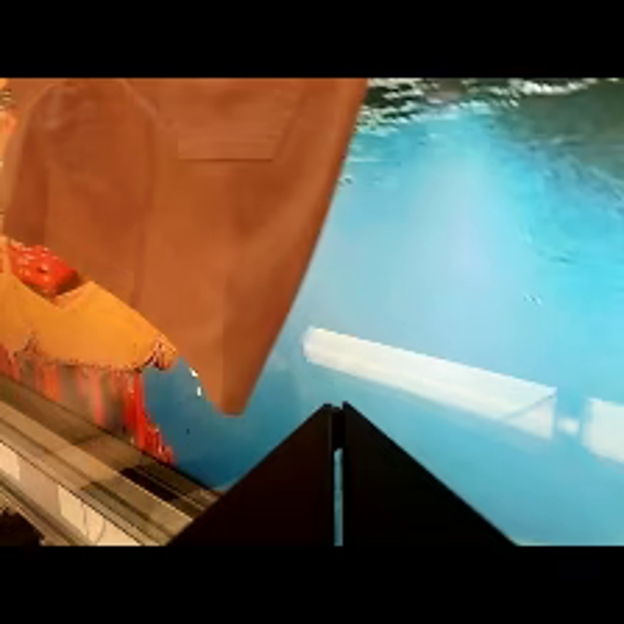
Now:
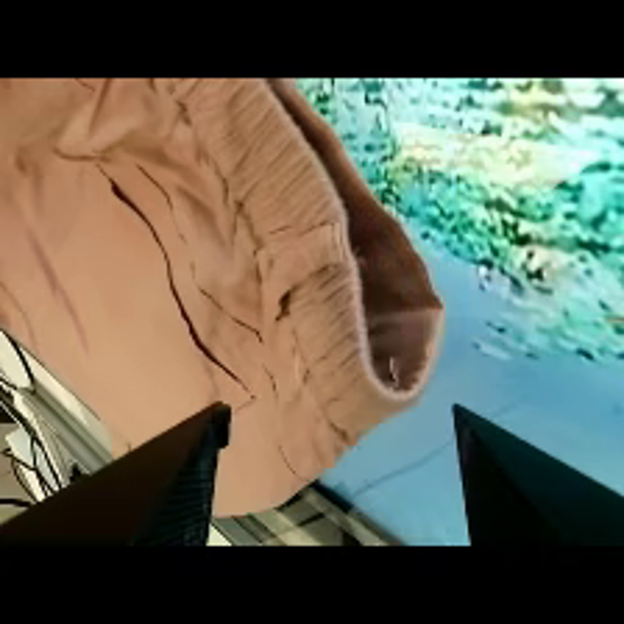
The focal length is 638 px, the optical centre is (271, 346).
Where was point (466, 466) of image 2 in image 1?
on the gripper
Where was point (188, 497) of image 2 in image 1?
on the gripper
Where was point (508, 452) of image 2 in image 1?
on the gripper
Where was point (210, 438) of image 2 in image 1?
on the gripper
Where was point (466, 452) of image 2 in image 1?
on the gripper
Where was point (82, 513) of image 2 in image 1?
on the gripper
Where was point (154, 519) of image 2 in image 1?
on the gripper
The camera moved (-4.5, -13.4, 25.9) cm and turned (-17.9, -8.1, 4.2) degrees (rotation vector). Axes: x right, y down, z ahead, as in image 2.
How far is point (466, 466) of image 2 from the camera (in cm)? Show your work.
Match in image 1: it moves with the camera, so can't triangulate
Depth ≈ 14.9 cm
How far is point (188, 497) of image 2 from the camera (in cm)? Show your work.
Match in image 1: it moves with the camera, so can't triangulate
Depth ≈ 13.6 cm
